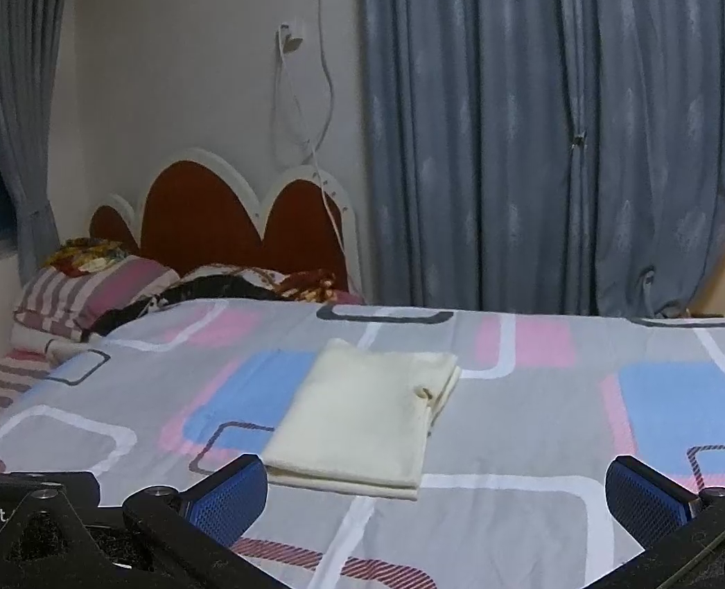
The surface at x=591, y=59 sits 138 centimetres from the camera.
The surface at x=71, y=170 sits 219 centimetres from the camera.
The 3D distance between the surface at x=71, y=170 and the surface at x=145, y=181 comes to 48 centimetres.
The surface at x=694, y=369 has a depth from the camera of 60 centimetres.
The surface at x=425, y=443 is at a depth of 52 centimetres.
